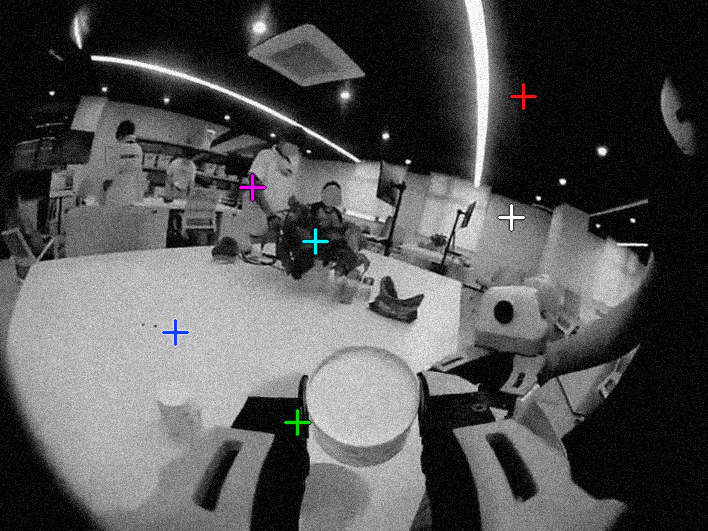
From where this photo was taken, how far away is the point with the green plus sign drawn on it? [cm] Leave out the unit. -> 6.6
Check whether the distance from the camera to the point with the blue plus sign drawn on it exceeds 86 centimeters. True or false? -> false
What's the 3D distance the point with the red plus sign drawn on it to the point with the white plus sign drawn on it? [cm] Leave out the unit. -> 354.8
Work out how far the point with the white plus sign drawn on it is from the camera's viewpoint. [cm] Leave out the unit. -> 467.8
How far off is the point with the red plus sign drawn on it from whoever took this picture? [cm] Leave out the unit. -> 168.5
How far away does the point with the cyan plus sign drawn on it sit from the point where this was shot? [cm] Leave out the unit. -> 76.0
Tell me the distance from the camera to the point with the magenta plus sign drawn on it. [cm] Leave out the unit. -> 141.9
